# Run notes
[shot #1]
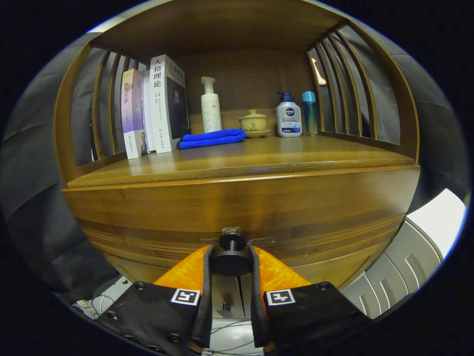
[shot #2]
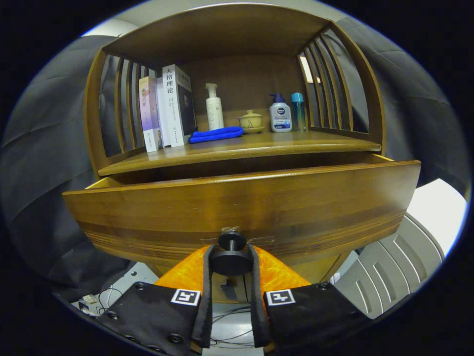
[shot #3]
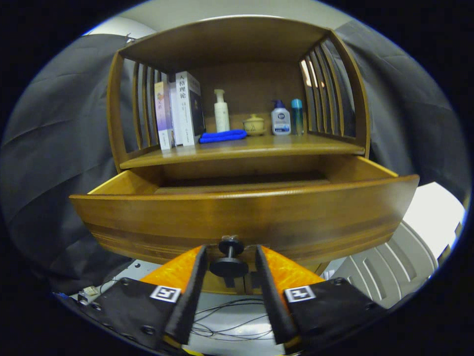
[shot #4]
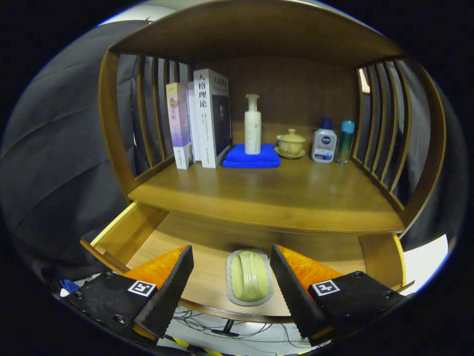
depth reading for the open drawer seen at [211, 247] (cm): 28.8
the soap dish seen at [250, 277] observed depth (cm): 19.2
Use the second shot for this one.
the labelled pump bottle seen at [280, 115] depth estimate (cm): 42.6
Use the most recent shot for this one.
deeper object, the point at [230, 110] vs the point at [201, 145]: point at [230, 110]
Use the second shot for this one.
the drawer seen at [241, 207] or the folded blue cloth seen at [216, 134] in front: drawer
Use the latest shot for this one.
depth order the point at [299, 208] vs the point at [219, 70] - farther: point at [219, 70]
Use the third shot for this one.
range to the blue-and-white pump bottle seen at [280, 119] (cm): 48.0
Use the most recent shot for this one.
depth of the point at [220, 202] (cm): 25.3
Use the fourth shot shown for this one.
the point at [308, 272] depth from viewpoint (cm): 8.2
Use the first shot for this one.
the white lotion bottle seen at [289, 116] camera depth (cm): 35.4
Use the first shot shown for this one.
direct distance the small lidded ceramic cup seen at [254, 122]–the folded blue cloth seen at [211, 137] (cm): 11.9
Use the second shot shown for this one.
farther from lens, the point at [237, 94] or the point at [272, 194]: point at [237, 94]
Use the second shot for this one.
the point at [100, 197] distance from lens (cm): 13.6
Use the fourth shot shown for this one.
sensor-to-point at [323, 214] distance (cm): 21.0
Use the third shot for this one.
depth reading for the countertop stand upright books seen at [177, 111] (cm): 40.8
